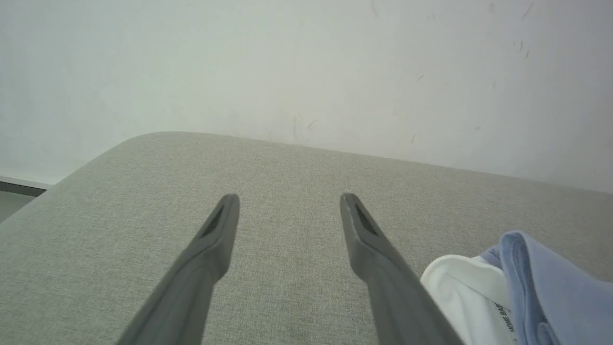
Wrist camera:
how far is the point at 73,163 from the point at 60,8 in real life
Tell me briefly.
Straight line: 16.8 inches.

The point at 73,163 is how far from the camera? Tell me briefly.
Roughly 28.7 inches from the viewpoint.

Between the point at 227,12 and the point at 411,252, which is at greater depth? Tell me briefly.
The point at 227,12, I'd say.

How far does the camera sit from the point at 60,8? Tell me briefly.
Close to 19.7 inches.

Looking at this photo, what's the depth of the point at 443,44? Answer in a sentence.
I'd estimate 19.1 inches.

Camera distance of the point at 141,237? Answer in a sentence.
It's 9.4 inches away.

